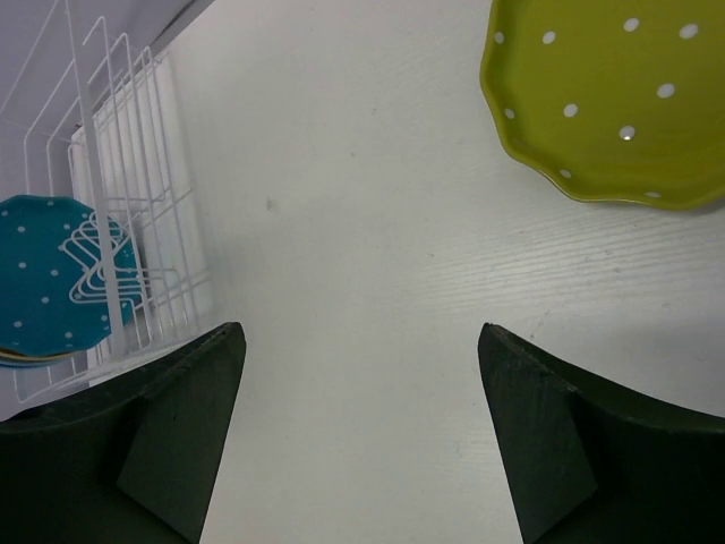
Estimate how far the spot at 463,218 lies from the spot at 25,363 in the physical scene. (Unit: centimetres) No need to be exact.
about 52 cm
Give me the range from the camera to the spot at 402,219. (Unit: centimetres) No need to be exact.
about 34 cm
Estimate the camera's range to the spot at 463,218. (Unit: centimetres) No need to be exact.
about 31 cm
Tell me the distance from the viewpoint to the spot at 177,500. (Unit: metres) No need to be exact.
about 0.10 m
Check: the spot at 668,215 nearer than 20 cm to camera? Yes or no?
no
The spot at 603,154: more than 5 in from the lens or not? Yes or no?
yes
